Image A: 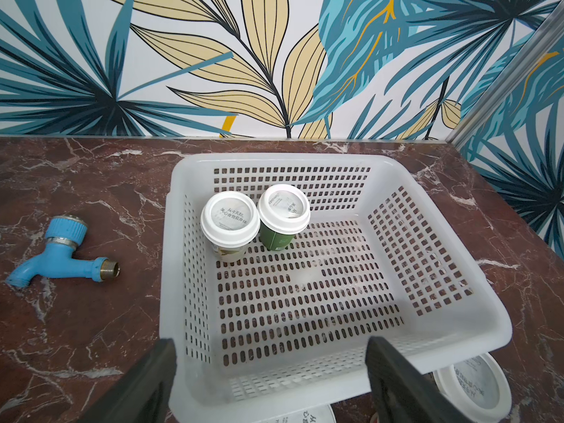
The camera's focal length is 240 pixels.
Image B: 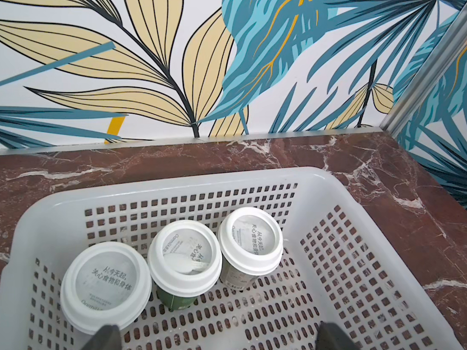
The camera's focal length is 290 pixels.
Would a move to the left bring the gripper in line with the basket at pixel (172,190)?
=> Yes.
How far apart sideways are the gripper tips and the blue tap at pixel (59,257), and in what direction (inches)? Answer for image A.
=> 9.8 to the left
